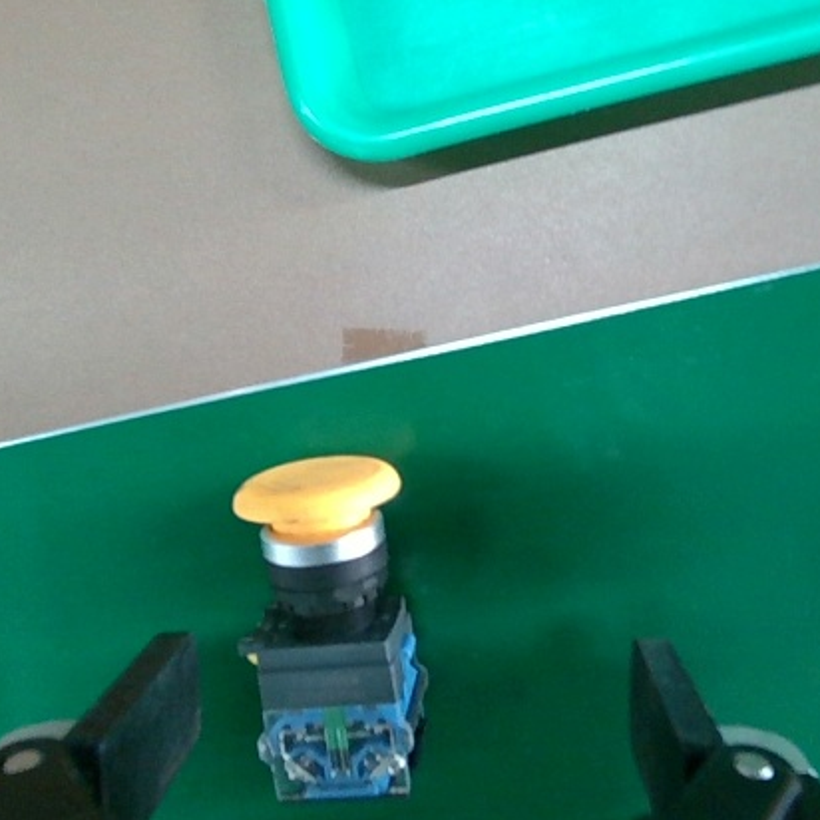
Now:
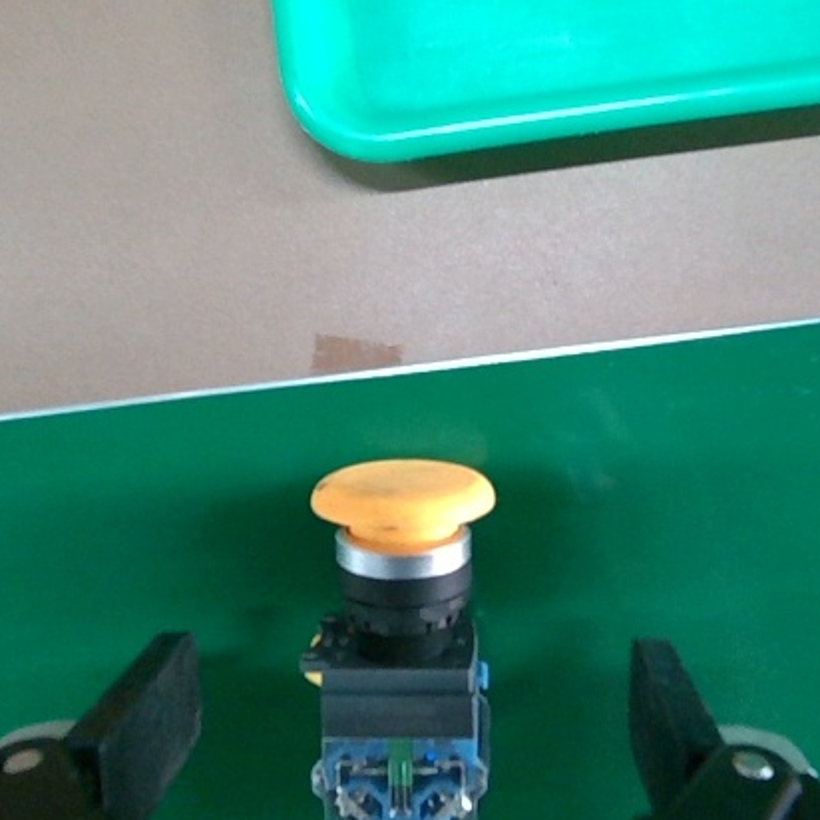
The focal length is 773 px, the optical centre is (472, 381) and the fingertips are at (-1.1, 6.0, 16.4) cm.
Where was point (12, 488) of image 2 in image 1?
[80, 493]
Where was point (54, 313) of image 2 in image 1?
[104, 333]
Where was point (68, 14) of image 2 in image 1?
[85, 53]
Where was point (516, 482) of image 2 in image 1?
[523, 456]
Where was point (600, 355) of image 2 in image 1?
[603, 321]
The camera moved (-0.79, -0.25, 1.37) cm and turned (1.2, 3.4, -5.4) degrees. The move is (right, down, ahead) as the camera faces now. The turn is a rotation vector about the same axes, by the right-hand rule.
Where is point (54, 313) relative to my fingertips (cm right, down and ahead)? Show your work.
Same point in image 1: (104, 333)
Lens distortion: small
Corrected for the turn = (104, 333) rotated by (-1.2, -3.4, 5.4) degrees = (52, 310)
Disparity in y = 310 - 313 = -3 px, too small to triangulate
Depth ≈ 25.6 cm
Right of the camera ≈ -14.0 cm
Down from the camera ≈ -2.3 cm
Offset = (right, down, depth) - fingertips = (-14.0, -2.3, 25.6) - (-1.1, 6.0, 16.4) = (-12.9, -8.3, 9.2) cm
Between the fingers? no
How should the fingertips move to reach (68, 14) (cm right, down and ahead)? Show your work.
Same point in image 1: (85, 53)
Lens distortion: small, but there's too little parallax to triangulate reliably
Depth ≈ 25.4 cm
Right of the camera ≈ -13.5 cm
Down from the camera ≈ -12.2 cm
Offset = (right, down, depth) - fingertips = (-13.5, -12.2, 25.4) - (-1.1, 6.0, 16.4) = (-12.4, -18.2, 9.0) cm
Between the fingers? no
